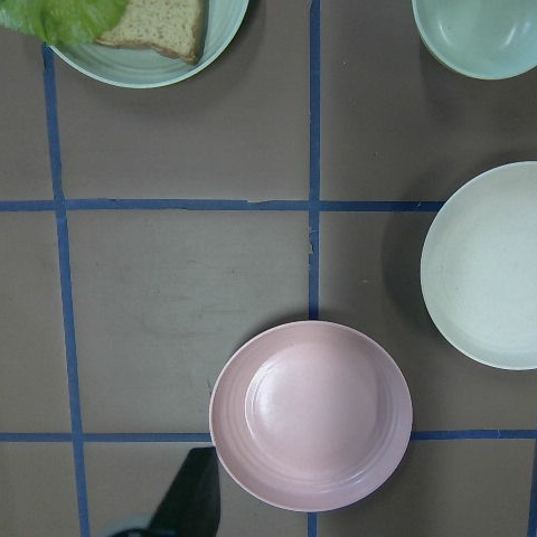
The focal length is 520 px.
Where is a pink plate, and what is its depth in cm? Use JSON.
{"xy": [312, 414], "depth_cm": 53.8}
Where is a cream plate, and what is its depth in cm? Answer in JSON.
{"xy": [524, 263], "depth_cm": 51.3}
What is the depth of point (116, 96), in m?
0.479
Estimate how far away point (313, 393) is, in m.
0.534
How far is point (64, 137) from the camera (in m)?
0.484
